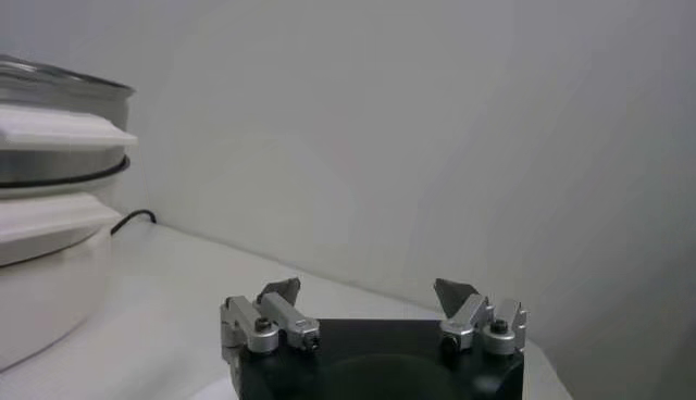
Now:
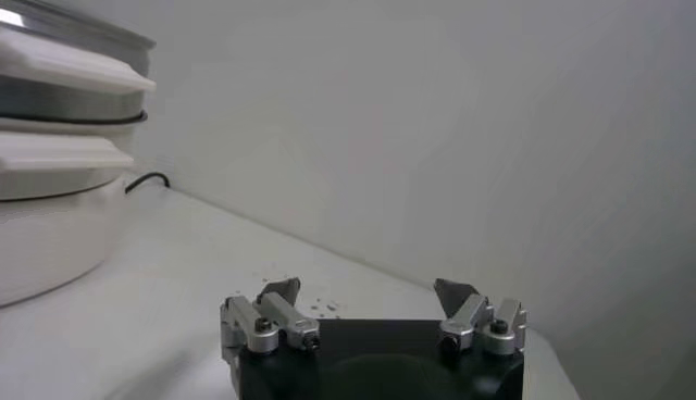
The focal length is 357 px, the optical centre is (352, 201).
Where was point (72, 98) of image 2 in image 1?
[52, 159]
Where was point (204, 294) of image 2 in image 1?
[200, 337]
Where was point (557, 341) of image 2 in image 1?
[554, 349]
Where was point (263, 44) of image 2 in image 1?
[242, 75]
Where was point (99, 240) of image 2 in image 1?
[88, 293]
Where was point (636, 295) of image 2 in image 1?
[626, 297]
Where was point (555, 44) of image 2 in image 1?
[527, 61]
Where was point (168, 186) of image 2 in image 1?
[154, 222]
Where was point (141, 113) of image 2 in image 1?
[124, 160]
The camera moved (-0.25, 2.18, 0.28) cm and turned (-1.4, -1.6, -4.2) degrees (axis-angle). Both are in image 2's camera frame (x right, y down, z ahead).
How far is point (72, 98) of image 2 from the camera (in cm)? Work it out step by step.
Match in image 1: (52, 159)
Lens distortion: small
Corrected for the turn = (52, 159) rotated by (1.4, 1.6, 4.2) degrees = (72, 130)
Parallax in y = 130 - 98 = 32 px
Pixels from centre = 130 - 201 = -71 px
Depth = (focal length · move down - pixels from centre · move ahead) / parallax = (357 · 2.18 - (-71) · 0.28) / 32 = (778.26 - (-19.88)) / 32 = 798.14 / 32 = 24.9 cm
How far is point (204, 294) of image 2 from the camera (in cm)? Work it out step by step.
Match in image 1: (200, 337)
Lens distortion: small
Corrected for the turn = (200, 337) rotated by (1.4, 1.6, 4.2) degrees = (204, 315)
Parallax in y = 315 - 294 = 21 px
Pixels from centre = 315 - 201 = 114 px
Depth = (focal length · move down - pixels from centre · move ahead) / parallax = (357 · 2.18 - 114 · 0.28) / 21 = (778.26 - 31.92) / 21 = 746.34 / 21 = 35.5 cm
